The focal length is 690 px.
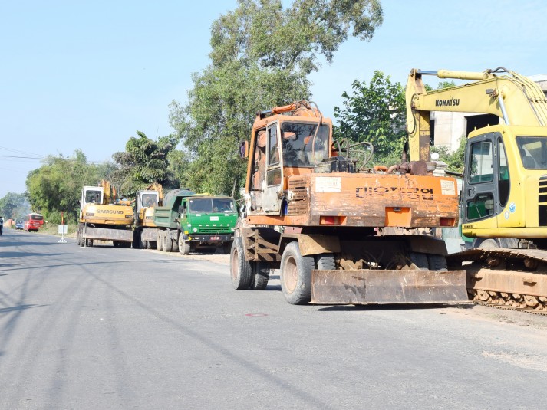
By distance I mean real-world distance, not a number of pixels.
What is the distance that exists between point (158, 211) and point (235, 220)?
24.4ft

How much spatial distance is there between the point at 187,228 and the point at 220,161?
5.38 metres

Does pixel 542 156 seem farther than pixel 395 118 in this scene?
No

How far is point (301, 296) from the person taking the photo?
38.6 feet

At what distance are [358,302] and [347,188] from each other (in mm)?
1814

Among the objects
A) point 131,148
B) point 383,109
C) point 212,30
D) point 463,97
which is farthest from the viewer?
point 131,148

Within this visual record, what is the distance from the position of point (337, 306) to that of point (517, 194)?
3.53m

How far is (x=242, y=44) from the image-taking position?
4499 centimetres

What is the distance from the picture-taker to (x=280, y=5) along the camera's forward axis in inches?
1655

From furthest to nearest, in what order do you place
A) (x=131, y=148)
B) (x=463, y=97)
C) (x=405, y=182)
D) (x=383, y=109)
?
(x=131, y=148), (x=383, y=109), (x=463, y=97), (x=405, y=182)

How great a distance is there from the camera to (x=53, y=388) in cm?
626

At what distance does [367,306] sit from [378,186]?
233cm

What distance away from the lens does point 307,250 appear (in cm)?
1144

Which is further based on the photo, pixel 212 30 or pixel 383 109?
pixel 212 30

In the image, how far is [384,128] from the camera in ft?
112

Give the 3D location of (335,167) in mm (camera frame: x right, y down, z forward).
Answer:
(1050, -635, 11748)

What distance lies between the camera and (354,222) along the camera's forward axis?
35.9 feet

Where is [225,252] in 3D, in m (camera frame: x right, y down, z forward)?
(-2.36, 2.36, 34.43)

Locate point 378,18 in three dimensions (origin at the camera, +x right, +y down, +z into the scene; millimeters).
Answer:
(6527, -11625, 43189)

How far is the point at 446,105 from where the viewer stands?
558 inches

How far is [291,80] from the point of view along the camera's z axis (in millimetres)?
35318

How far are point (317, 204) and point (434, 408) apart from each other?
5607 millimetres

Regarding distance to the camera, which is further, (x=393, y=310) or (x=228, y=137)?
(x=228, y=137)
